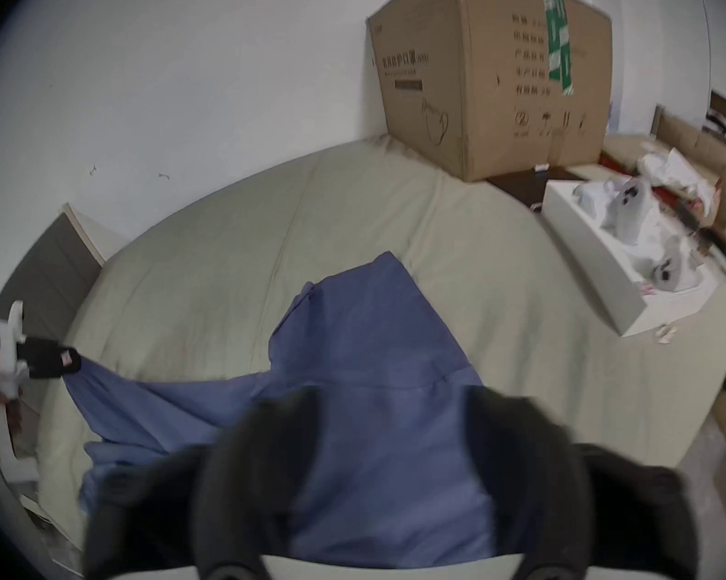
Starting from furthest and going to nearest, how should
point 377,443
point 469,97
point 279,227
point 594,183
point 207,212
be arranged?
1. point 207,212
2. point 279,227
3. point 469,97
4. point 594,183
5. point 377,443

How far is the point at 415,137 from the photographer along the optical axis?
685mm

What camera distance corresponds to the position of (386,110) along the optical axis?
0.844m

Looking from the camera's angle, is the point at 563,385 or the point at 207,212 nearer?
the point at 563,385

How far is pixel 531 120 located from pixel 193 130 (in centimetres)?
110.1

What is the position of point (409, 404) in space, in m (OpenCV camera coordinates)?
(0.039, 0.101, 0.212)

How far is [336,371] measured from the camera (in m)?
0.252

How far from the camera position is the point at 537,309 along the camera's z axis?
0.266m

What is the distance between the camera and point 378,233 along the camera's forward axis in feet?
1.422

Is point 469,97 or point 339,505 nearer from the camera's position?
point 339,505

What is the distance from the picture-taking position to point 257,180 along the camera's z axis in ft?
2.681

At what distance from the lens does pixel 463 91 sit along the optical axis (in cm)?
37.8

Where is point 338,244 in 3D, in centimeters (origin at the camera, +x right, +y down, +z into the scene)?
(-4.2, -7.6, 43.4)

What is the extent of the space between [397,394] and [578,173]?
0.715 m

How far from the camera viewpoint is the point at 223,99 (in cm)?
69.6

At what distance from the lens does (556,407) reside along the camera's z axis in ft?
0.616

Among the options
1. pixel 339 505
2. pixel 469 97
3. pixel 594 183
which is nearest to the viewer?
pixel 339 505

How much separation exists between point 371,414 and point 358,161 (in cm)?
70.1

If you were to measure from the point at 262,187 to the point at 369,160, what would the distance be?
344mm

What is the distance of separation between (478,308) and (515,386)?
0.105m

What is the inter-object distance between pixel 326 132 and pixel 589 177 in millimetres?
915

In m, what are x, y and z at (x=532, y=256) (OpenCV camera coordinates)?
(0.247, -0.048, 0.324)

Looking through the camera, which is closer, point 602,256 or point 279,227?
point 602,256
